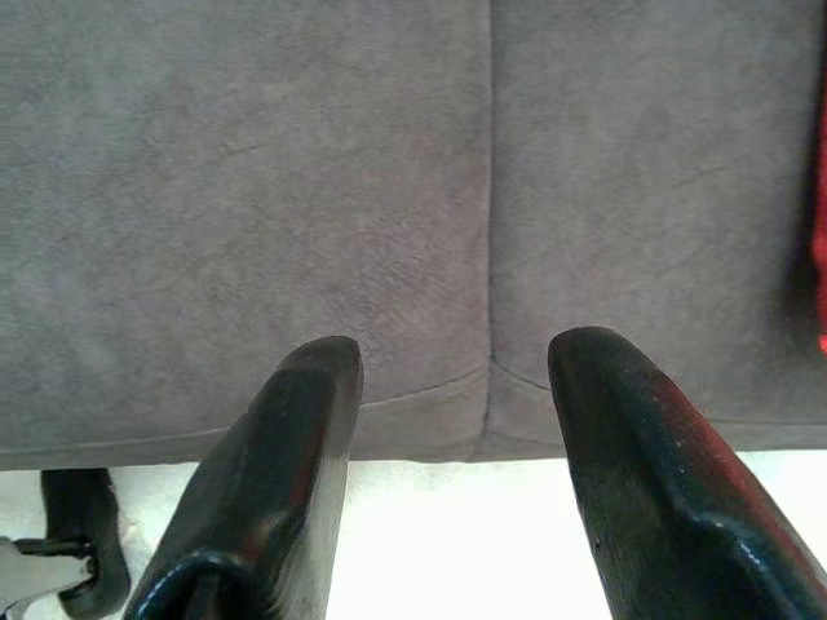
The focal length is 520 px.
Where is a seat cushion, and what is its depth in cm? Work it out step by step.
Location: (248, 177)
Endpoints: (12, 234), (487, 234)
Size in the image = 487 - 12 = 475 px
Real size: about 20.6 cm
Depth = focal length * real size / size in the image = 520 * 20.6 / 475 = 22.6 cm
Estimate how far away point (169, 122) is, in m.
0.221
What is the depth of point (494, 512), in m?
0.640
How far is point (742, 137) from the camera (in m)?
0.251
